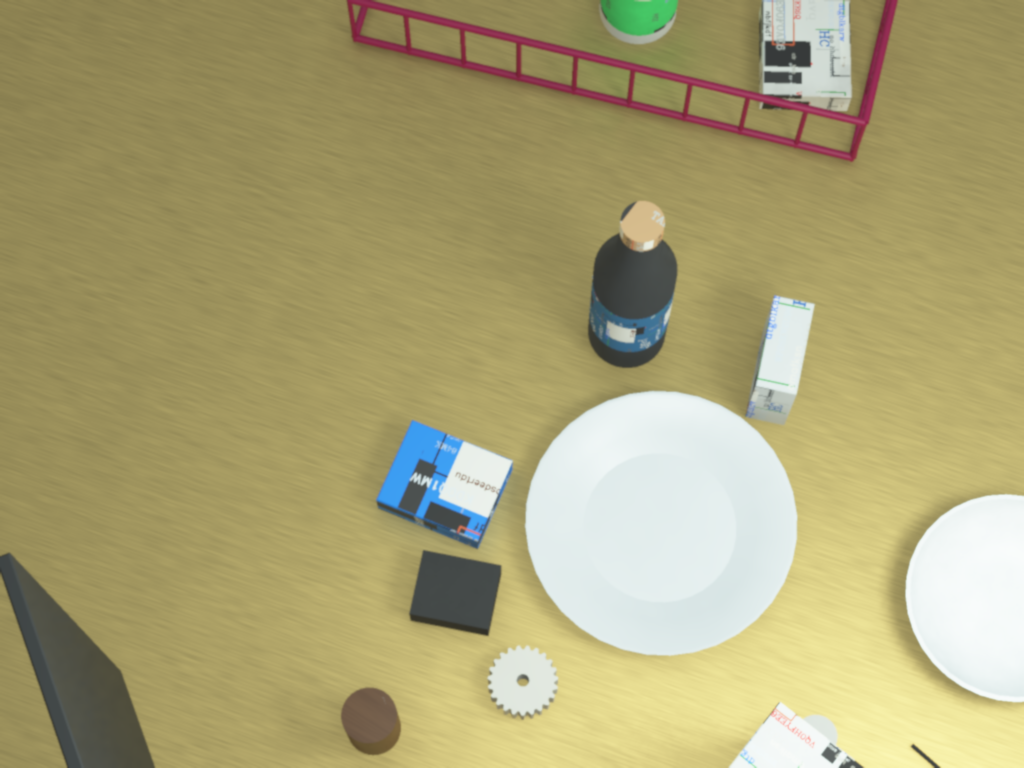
Tell me the distance from the viewpoint to the cylinder seen at (371,721).
Approximately 1.61 meters.
distance from camera to the block seen at (455,593)?
Approximately 1.67 meters.
how far away is the box seen at (805,52) from the camera in this shot
Approximately 1.79 meters.
How far back from the lens is the bottle seen at (632,289)?
Approximately 1.60 meters.
Distance of pixel (279,226) from the lens?
Approximately 1.78 meters.
How far away does pixel (646,67) sit from the point where this was shot?
Approximately 1.74 meters.
Judging from the image, how far is the block seen at (455,593) from the cylinder seen at (371,721)?
Approximately 0.12 meters.
Depth estimate for pixel (598,437), please.
Approximately 1.71 meters.
